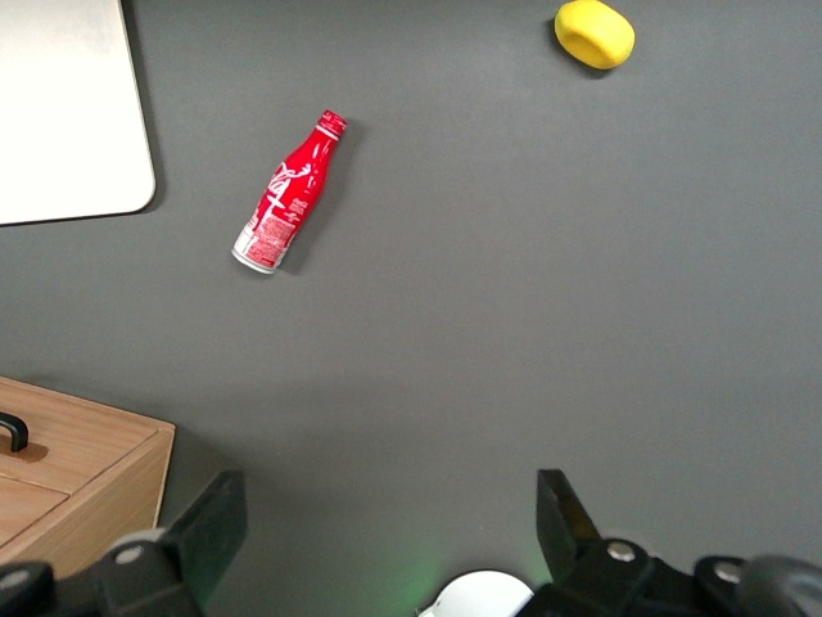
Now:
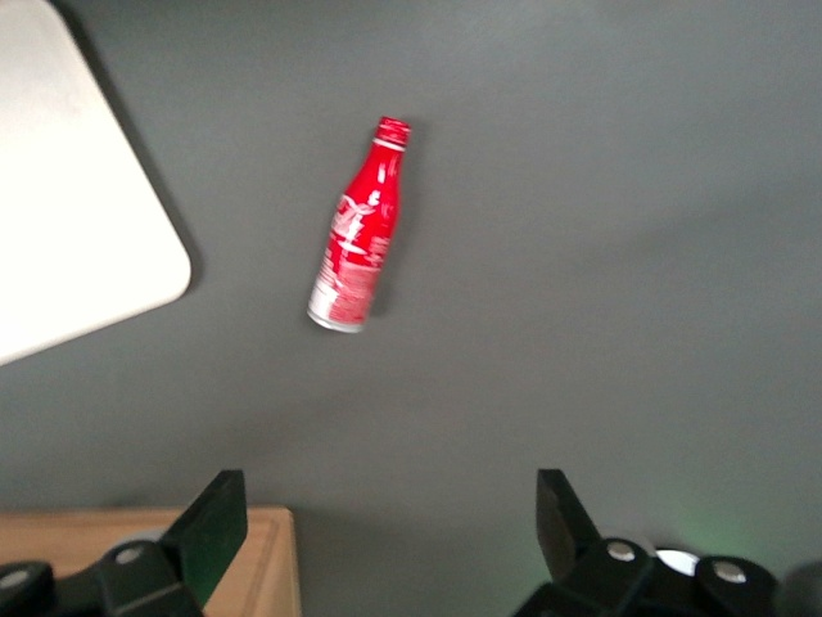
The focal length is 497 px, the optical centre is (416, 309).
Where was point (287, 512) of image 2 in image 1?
[172, 427]
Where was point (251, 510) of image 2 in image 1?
[142, 416]
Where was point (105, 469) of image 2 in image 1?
[34, 342]
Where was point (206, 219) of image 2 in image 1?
[177, 156]
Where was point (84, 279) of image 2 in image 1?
[69, 177]
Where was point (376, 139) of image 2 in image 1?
[318, 125]
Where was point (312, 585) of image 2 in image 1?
[175, 508]
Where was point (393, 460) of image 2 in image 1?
[274, 406]
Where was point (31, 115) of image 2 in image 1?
[72, 45]
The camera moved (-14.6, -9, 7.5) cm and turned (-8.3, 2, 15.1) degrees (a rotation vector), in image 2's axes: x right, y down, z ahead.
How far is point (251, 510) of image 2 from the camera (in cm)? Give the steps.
In image 1: (142, 416)
Lens distortion: small
Corrected for the turn = (142, 416) rotated by (8.3, -2, -15.1) degrees = (156, 413)
Parallax in y = 413 - 510 = -97 px
Pixels from centre = 413 - 309 = 104 px
Depth = (focal length * move down - pixels from centre * move ahead) / parallax = (497 * (-9) - 104 * 7.5) / (-97) = (-4473 - 780) / (-97) = -5253 / (-97) = 54.2 cm
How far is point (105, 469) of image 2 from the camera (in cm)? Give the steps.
In image 1: (34, 342)
Lens distortion: small
Corrected for the turn = (34, 342) rotated by (8.3, -2, -15.1) degrees = (24, 373)
Parallax in y = 373 - 469 = -96 px
Pixels from centre = 373 - 309 = 64 px
Depth = (focal length * move down - pixels from centre * move ahead) / parallax = (497 * (-9) - 64 * 7.5) / (-96) = (-4473 - 480) / (-96) = -4953 / (-96) = 51.6 cm
